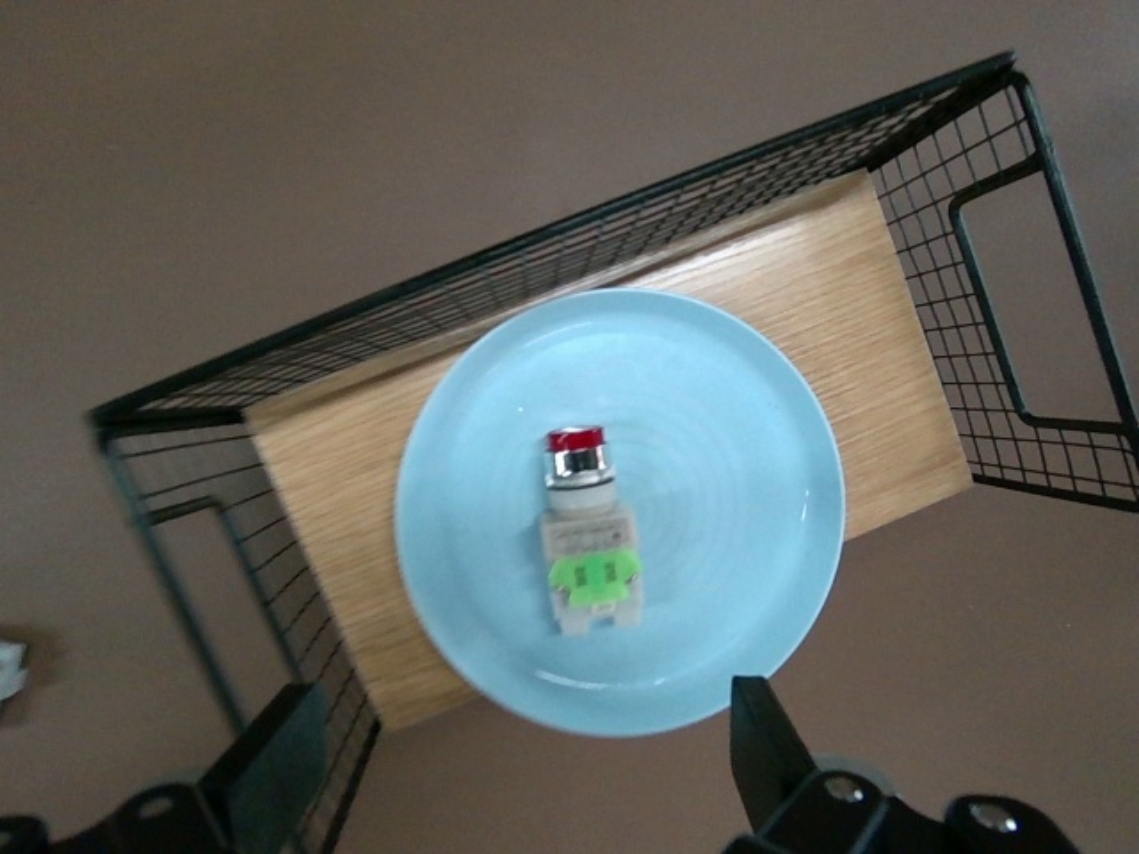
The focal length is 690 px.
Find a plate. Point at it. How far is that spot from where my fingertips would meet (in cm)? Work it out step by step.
Where the fingertips would meet: at (531, 695), depth ≈ 16.4 cm
Plate: at (718, 431), depth ≈ 28.4 cm
Forward = object depth - fingertip depth = 28.4 - 16.4 = 12.0 cm
Right of the fingertips ≈ 6.9 cm
Down from the fingertips ≈ -6.4 cm
Total distance = √(forward² + right² + down²) = √(12.0² + 6.9² + (-6.4)²) = 15.3 cm
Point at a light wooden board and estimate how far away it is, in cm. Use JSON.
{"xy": [805, 267], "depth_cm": 28.9}
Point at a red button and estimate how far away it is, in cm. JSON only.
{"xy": [575, 436], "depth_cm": 27.7}
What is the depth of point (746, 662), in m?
0.28
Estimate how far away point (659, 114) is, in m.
0.44
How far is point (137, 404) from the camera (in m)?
0.21
